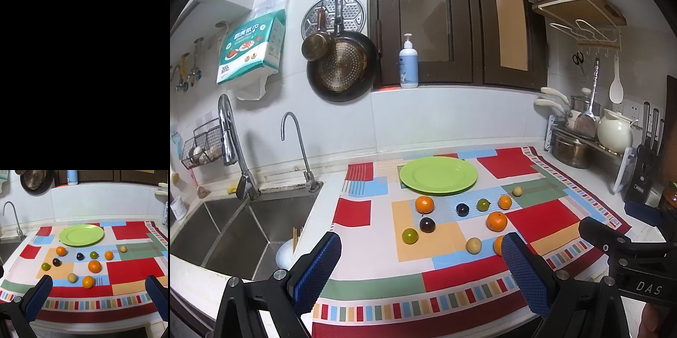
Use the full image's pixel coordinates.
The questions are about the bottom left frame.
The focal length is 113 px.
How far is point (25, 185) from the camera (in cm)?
47.9
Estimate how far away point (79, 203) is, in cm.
60.8
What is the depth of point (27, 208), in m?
0.587
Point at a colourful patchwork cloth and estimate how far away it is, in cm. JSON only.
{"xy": [133, 269], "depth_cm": 35.0}
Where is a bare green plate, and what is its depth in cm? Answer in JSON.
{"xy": [81, 235], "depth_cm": 55.8}
